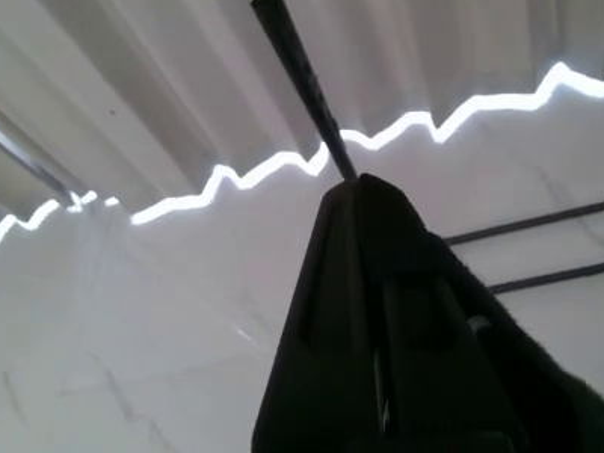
The z-distance from the camera to the spot at 411,126 is 4.5 ft.
Looking at the spot at 557,86 and the spot at 33,141, what sits nearer the lens is the spot at 557,86.
From the lens, the spot at 592,157 is about 3.7 ft away.
Looking through the camera, the spot at 203,254 is about 4.6 ft away.
